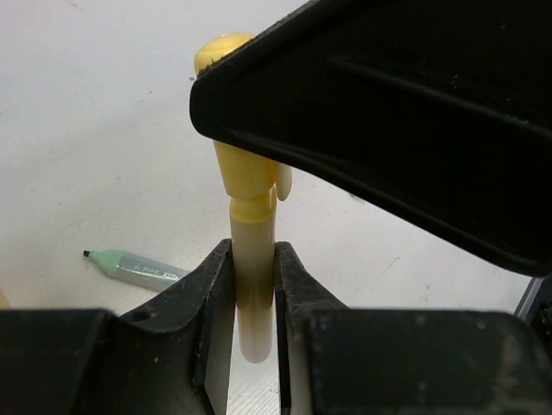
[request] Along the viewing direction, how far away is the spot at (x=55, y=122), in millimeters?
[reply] about 362 millimeters
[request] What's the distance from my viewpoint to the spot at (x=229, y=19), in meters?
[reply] about 0.517 meters
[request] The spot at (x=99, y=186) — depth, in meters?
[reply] about 0.351 meters
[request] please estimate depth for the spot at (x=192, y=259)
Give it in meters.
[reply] about 0.353 meters
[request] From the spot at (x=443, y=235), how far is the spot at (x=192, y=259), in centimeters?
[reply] about 30.3 centimeters
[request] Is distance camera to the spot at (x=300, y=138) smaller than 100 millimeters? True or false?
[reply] true
